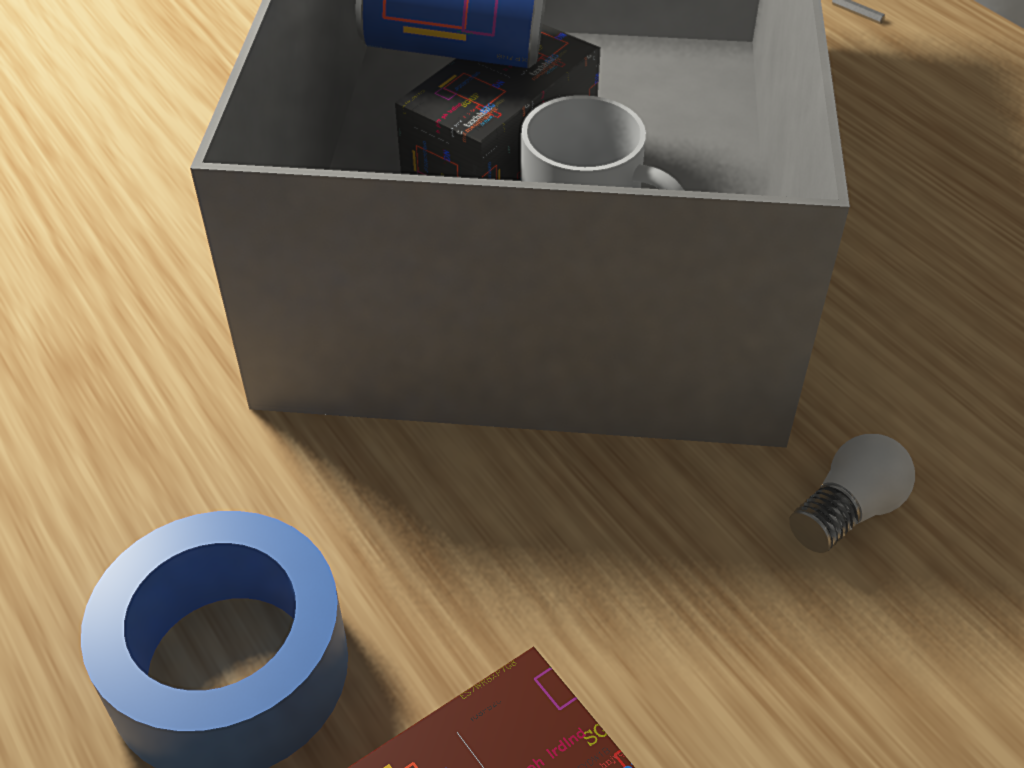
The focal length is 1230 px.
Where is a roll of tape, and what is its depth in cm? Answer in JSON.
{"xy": [194, 581], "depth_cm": 59.0}
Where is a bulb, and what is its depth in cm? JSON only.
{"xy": [854, 490], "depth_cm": 61.1}
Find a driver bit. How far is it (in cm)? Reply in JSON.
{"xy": [860, 10], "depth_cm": 96.0}
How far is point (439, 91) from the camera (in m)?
0.757
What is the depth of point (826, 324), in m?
0.737
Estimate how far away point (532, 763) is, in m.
0.464
